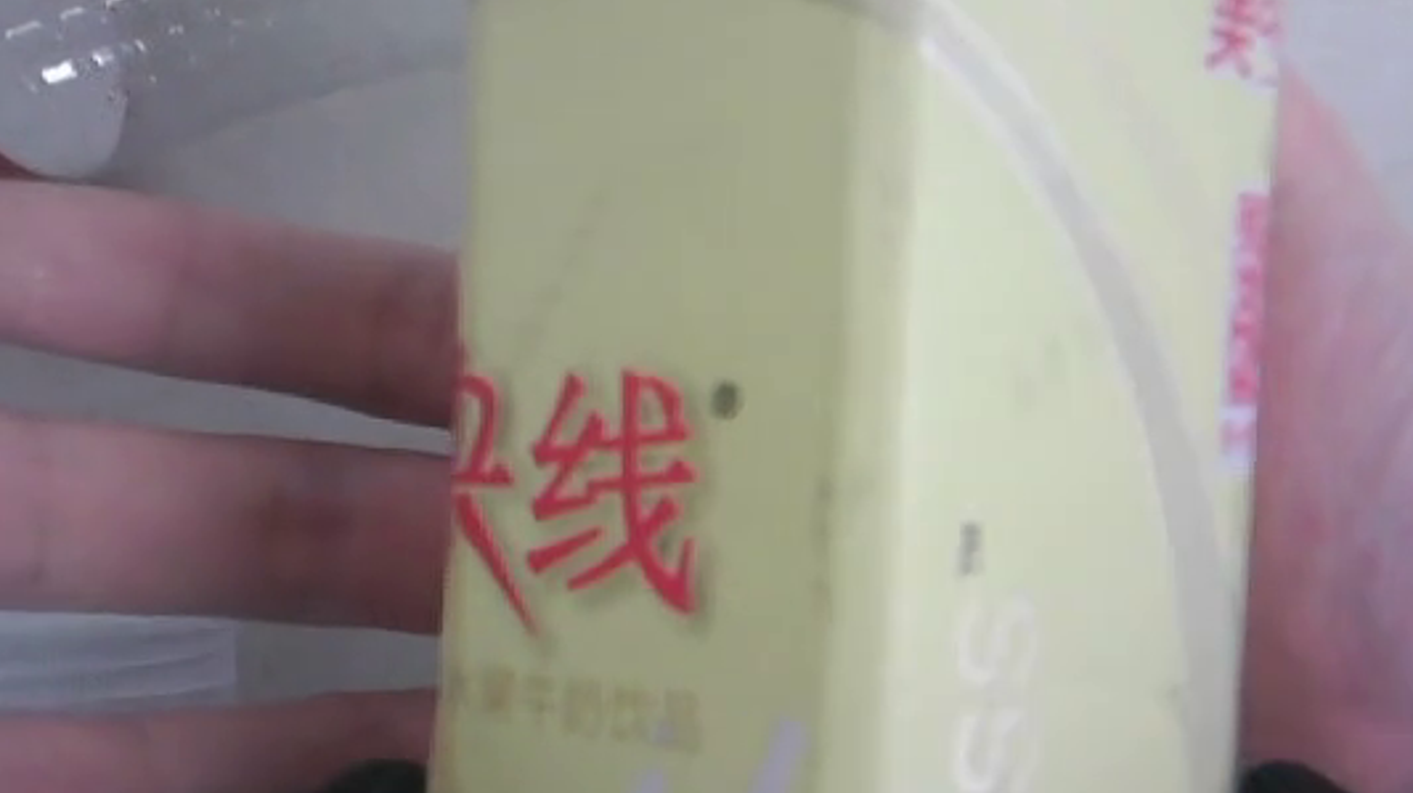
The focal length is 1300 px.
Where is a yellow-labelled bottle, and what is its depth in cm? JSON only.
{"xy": [833, 441], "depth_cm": 7.7}
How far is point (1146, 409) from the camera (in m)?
0.087
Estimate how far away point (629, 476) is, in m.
0.082
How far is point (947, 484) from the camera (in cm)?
7.8
